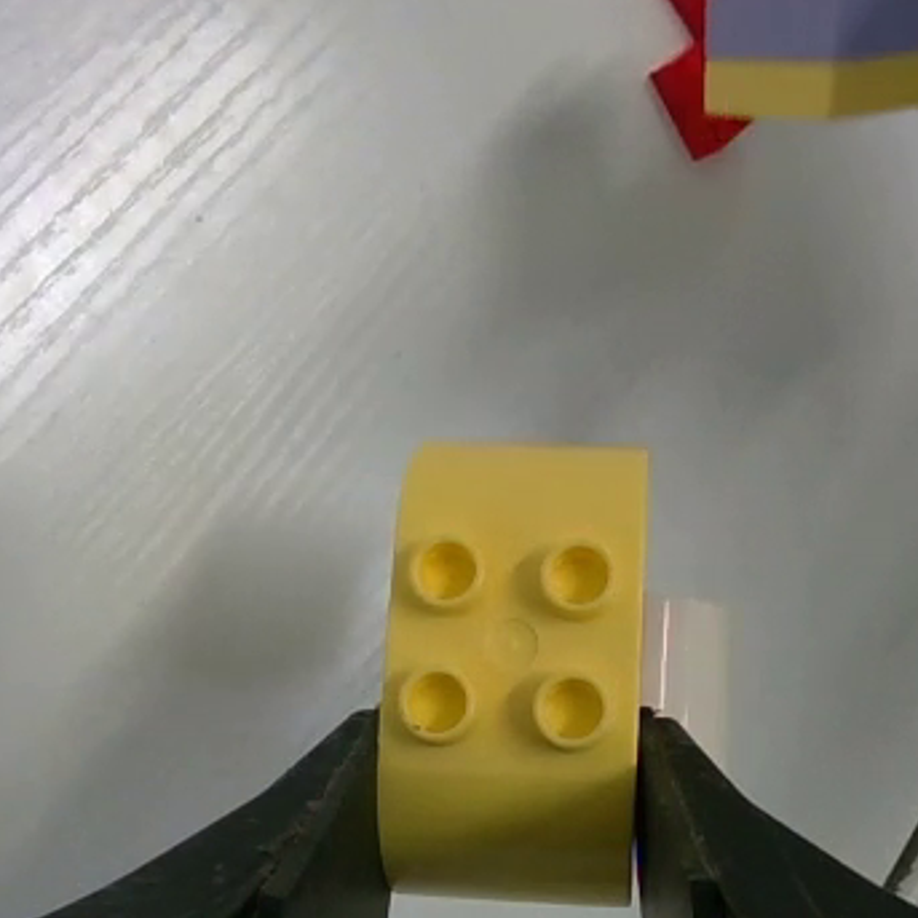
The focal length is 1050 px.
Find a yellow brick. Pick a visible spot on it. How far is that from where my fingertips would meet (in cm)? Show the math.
Where the fingertips would meet: pixel (514, 739), depth ≈ 14.9 cm
Yellow brick: pixel (512, 683), depth ≈ 12.7 cm
Forward = object depth − fingertip depth = 12.7 − 14.9 = -2.2 cm
Right of the fingertips ≈ 0.1 cm
Down from the fingertips ≈ -0.9 cm
Straight-line distance = √(forward² + right² + down²) = √((-2.2)² + 0.1² + (-0.9)²) = 2.4 cm
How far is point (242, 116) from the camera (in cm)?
20.3
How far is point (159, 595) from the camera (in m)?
0.202
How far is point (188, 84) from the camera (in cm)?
19.7
